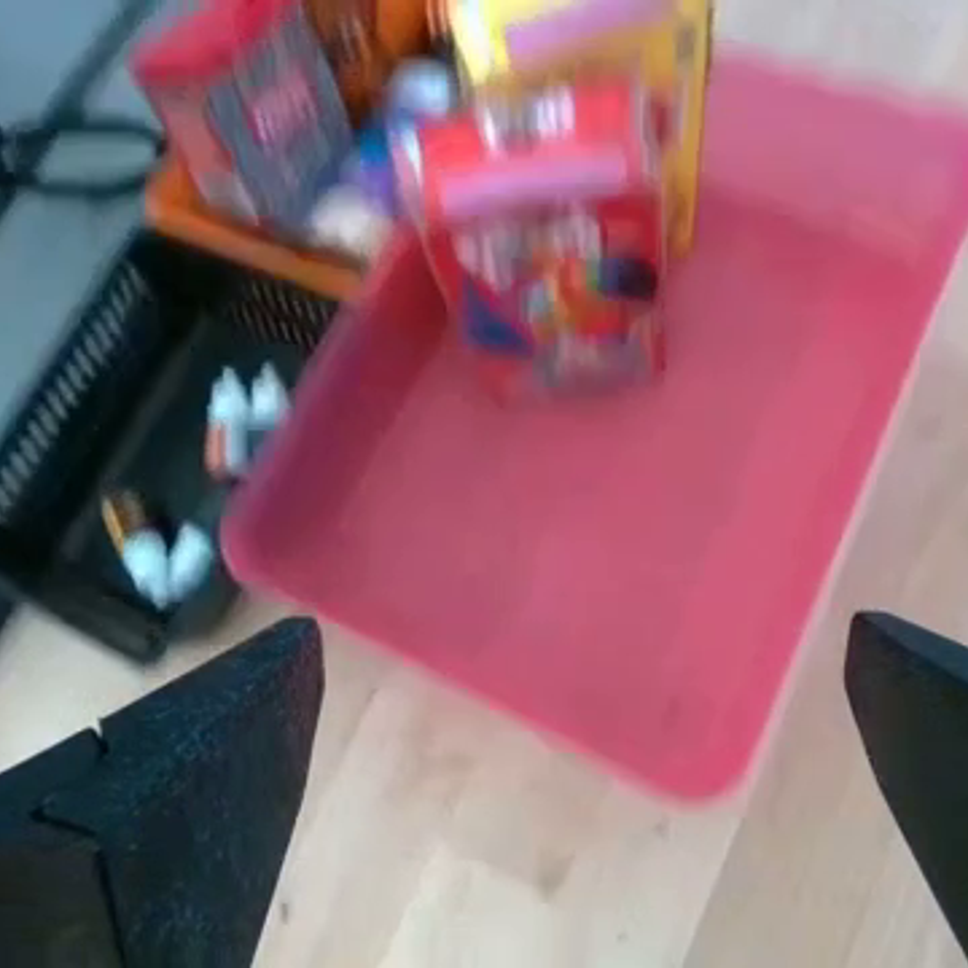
Question: Which side edge of the frame is the black basket @ 186,313 farthest from: left or right?
(A) left
(B) right
Answer: B

Question: Suppose the image is cut in two down the middle and only the right piece is saved. Is the part of the black basket @ 186,313 in the saved piece?
(A) no
(B) yes
Answer: A

